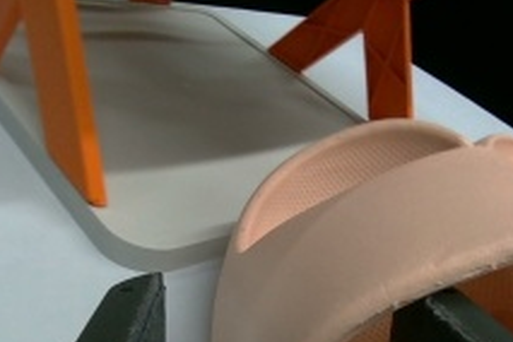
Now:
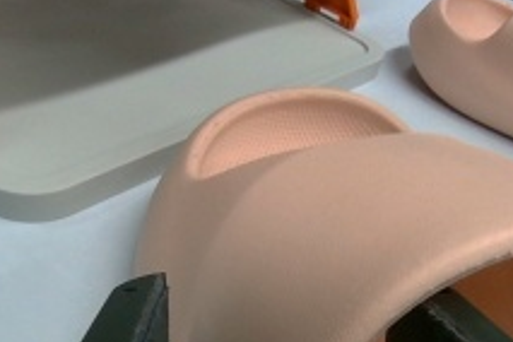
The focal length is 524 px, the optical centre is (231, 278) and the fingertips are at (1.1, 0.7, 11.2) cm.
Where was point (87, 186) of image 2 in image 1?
[190, 249]
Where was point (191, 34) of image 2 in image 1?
[277, 133]
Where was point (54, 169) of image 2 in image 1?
[165, 230]
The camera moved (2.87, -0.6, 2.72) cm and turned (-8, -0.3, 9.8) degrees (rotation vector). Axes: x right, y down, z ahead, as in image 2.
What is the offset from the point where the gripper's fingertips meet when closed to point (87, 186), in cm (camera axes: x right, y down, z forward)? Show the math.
Same point in image 1: (190, 249)
Lens distortion: small
Corrected for the turn = (190, 249) rotated by (8, 0.3, -9.8) degrees = (181, 182)
Disparity in x = 181 − 87 = 94 px
Pixels from centre = 181 − 231 = -50 px
Depth = (focal length × move right − pixels from centre × move ahead) / disparity = (524 × 2.87 − (-50) × 2.72) / 94 = (1503.88 − (-136)) / 94 = 1639.88 / 94 = 17.4 cm
Right of the camera = (x − centre x) × depth / focal length = (87 − 231) × 17.4 / 524 = -4.8 cm
Down from the camera = (y − centre y) × depth / focal length = (186 − 278) × 17.4 / 524 = -3.1 cm
From the fingertips = (right, down, depth) − fingertips = (-4.8, -3.1, 17.4) − (1.1, 0.7, 11.2) = (-5.9, -3.8, 6.2) cm
Is that point where the fingertips would close? no
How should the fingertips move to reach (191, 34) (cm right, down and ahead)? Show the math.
Same point in image 1: (277, 133)
Lens distortion: small
Corrected for the turn = (277, 133) rotated by (8, 0.3, -9.8) degrees = (249, 44)
Disparity in x = 249 − 191 = 58 px
Pixels from centre = 249 − 231 = 18 px
Depth = (focal length × move right − pixels from centre × move ahead) / disparity = (524 × 2.87 − 18 × 2.72) / 58 = (1503.88 − 48.96) / 58 = 1454.92 / 58 = 25.1 cm
Right of the camera = (x − centre x) × depth / focal length = (191 − 231) × 25.1 / 524 = -1.9 cm
Down from the camera = (y − centre y) × depth / focal length = (34 − 278) × 25.1 / 524 = -11.7 cm
From the fingertips = (right, down, depth) − fingertips = (-1.9, -11.7, 25.1) − (1.1, 0.7, 11.2) = (-3.0, -12.4, 13.9) cm
Is that point where the fingertips would close? no
